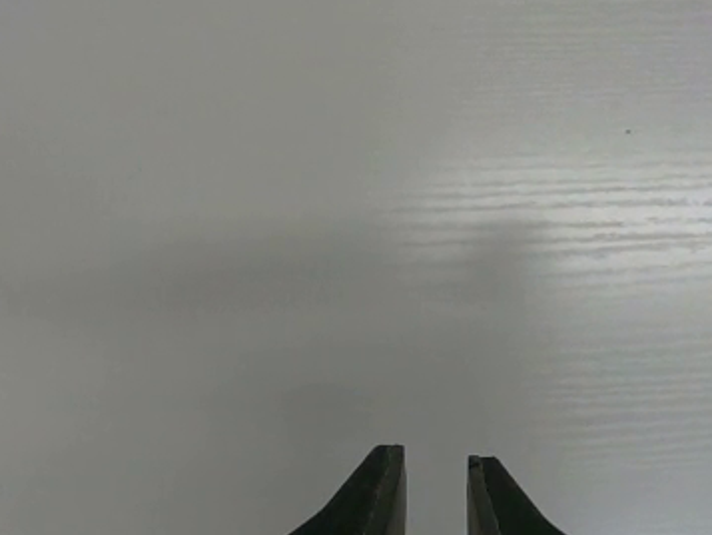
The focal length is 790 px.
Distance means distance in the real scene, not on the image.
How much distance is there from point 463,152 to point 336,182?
1.86 inches

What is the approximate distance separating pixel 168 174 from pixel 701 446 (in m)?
0.220

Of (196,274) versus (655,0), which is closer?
(655,0)

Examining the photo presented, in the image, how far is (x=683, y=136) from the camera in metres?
0.270

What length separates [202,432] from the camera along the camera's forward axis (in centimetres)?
30.3

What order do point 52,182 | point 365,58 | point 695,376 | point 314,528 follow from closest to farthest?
point 314,528
point 695,376
point 365,58
point 52,182

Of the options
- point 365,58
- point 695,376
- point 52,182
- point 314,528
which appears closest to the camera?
point 314,528

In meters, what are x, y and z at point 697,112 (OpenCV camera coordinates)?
(0.119, -0.054, 0.269)

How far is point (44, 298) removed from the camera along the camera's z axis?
1.028ft

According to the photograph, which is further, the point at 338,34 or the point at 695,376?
the point at 338,34

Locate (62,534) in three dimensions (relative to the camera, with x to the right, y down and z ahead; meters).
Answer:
(-0.116, 0.106, 0.314)

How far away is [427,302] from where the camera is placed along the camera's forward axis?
0.940 ft

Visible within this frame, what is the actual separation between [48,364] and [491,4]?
212 millimetres

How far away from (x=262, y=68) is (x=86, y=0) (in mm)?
70

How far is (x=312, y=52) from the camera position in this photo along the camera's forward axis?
0.963 ft

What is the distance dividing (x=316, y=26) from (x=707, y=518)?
22.8 cm

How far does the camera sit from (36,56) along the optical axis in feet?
1.024

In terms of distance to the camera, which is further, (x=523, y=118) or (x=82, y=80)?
(x=82, y=80)

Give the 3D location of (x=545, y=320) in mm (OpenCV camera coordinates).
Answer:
(69, 19, 279)

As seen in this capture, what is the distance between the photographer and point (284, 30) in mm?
295

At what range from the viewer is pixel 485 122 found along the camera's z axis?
0.282 metres

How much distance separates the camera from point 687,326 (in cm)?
27.0

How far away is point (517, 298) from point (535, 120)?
6.3 cm
